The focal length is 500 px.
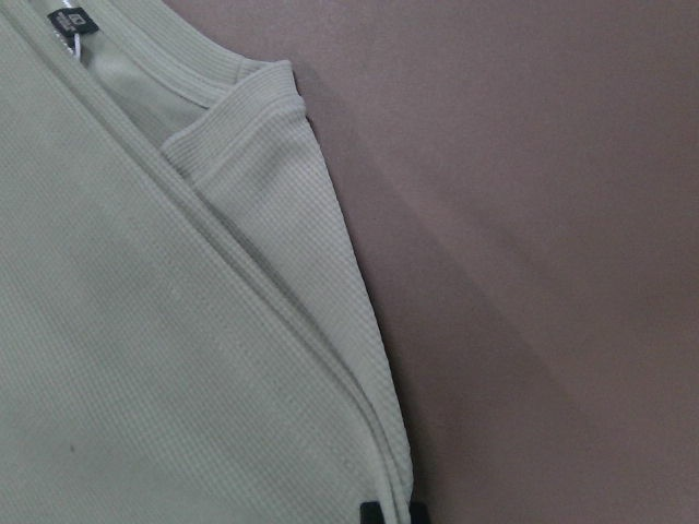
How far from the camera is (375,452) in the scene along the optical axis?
163mm

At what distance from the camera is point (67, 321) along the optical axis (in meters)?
0.200

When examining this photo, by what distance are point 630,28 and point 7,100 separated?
0.252 m

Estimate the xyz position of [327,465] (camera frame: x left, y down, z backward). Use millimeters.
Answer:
(8, 68, -168)

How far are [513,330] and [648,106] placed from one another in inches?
3.70

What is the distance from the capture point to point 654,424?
0.567 ft

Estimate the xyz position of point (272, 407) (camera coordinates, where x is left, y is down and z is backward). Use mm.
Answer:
(27, 51, -174)

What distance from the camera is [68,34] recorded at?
21.5 centimetres

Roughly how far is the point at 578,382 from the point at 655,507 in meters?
0.048

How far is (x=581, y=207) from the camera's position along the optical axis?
18.2cm

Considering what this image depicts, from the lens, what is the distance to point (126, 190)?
19.8 cm

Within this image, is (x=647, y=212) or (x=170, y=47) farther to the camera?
(x=170, y=47)

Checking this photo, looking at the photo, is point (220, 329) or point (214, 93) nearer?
point (220, 329)

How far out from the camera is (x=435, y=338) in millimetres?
186

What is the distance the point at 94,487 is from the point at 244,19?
0.193 metres

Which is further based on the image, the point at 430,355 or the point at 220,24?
the point at 220,24

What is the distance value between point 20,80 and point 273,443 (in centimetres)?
18.5

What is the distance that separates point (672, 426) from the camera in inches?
6.76

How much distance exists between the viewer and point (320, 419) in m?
0.171

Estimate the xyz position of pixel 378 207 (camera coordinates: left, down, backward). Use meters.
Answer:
(-0.011, -0.020, -0.193)

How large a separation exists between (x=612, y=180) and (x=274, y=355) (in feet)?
0.445
